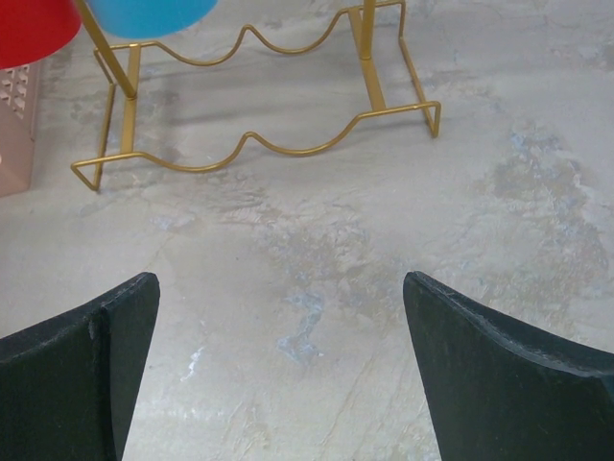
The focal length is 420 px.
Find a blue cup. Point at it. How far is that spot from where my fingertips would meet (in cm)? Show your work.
Where the fingertips would meet: pixel (280, 279), depth ≈ 15.0 cm
Blue cup: pixel (137, 19), depth ≈ 23.4 cm
Ahead = object depth − fingertip depth = 23.4 − 15.0 = 8.4 cm
Right of the fingertips ≈ -8.2 cm
Down from the fingertips ≈ -13.8 cm
Total distance = √(ahead² + right² + down²) = √(8.4² + (-8.2)² + (-13.8)²) = 18.1 cm
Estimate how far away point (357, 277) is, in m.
0.347
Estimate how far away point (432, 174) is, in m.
0.384
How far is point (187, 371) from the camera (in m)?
0.328
